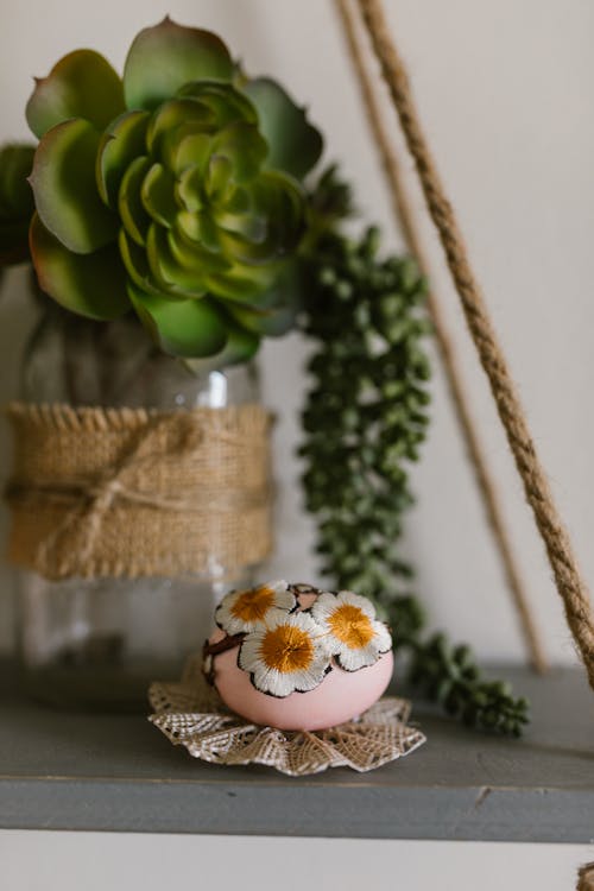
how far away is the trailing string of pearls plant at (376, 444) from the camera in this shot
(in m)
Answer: Looks like 0.549 m.
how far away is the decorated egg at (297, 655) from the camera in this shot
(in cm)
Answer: It's roughly 44.9 cm from the lens.
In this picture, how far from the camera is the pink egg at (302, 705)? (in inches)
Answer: Roughly 17.7 in from the viewpoint.
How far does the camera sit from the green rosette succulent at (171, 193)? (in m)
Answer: Its depth is about 0.494 m.
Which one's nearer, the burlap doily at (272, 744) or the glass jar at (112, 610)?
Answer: The burlap doily, it seems.
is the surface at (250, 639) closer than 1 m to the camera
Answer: Yes
